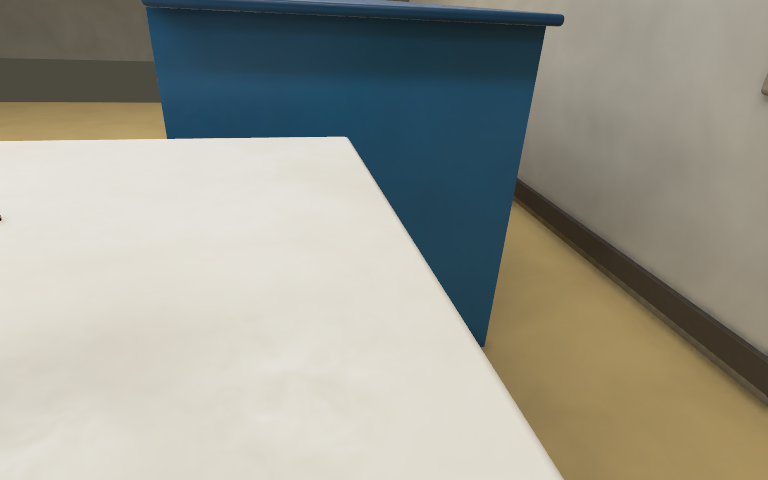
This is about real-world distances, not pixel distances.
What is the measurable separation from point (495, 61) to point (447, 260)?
20.98 inches

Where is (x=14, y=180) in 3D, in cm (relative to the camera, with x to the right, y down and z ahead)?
(-47.3, -7.6, 59.8)

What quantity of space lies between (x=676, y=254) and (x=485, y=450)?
1.643 metres

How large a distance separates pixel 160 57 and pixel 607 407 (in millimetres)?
1408

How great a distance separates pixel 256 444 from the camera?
0.883 feet

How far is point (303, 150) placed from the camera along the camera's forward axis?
2.544ft

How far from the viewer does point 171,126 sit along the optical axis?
98.6cm

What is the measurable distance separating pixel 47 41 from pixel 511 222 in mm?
6999

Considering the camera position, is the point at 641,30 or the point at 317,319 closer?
the point at 317,319

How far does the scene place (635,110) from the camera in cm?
174.8

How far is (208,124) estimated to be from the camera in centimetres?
100.1

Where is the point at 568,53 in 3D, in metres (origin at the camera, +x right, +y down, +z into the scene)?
(0.831, -0.840, 2.104)

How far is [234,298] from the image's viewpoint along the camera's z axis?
39.5 centimetres

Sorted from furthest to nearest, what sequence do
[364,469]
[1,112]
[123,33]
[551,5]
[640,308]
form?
[123,33], [1,112], [551,5], [640,308], [364,469]

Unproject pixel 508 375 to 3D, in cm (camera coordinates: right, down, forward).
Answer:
(37.4, 40.7, 140.3)

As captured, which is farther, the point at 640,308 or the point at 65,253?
the point at 640,308

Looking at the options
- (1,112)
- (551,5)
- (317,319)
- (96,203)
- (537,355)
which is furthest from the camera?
(1,112)

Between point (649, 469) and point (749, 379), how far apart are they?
50.0cm

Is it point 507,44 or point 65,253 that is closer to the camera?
point 65,253

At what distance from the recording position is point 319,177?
2.183 feet

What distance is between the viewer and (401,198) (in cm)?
119.4

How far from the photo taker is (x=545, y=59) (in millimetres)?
2276

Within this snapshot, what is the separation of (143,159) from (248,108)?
35.7cm
